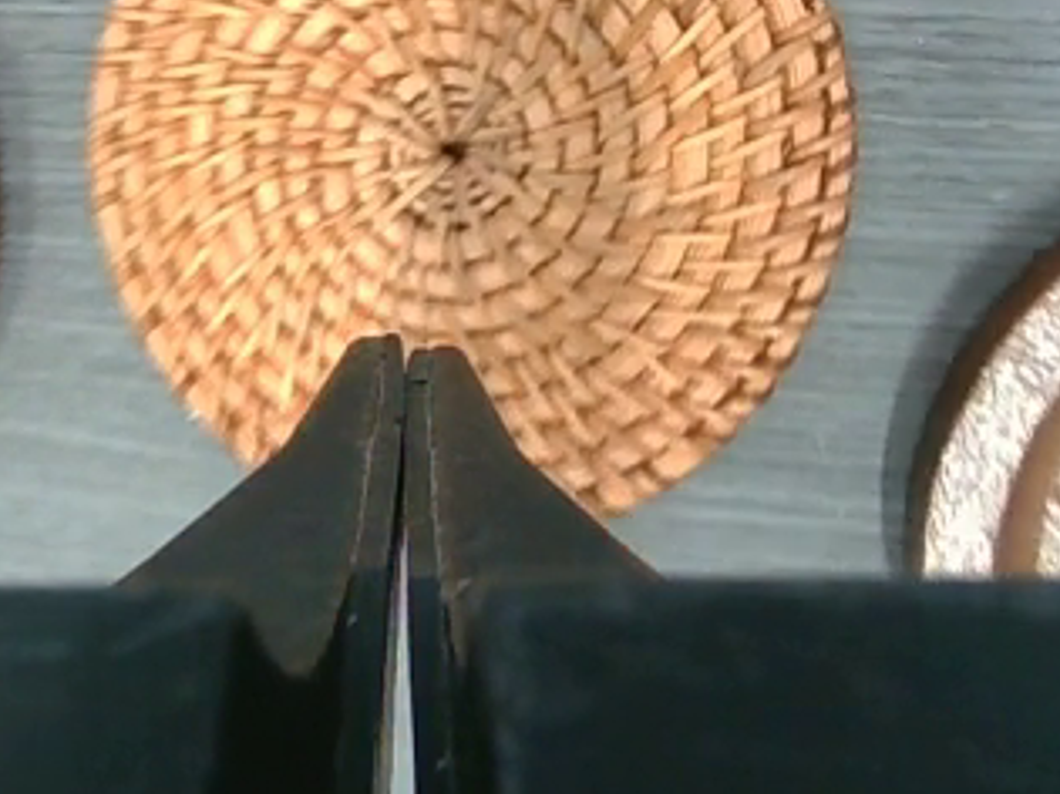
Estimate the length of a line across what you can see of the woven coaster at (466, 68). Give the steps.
Real size ≈ 10.5 cm
Edge pixels: (95, 77), (849, 178)
Size in pixels = sqrt((849 - 95)^2 + (178 - 77)^2) = 761 px
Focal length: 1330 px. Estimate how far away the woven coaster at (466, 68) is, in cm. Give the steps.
Distance = focal length * real size / size in pixels = 1330 * 10.5 / 761 = 18.4 cm
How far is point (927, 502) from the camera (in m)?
0.17
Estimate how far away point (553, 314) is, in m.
0.18
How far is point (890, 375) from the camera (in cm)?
17.7
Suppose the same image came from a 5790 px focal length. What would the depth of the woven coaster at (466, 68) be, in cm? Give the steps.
Distance = focal length * real size / size in pixels = 5790 * 10.5 / 761 = 79.9 cm
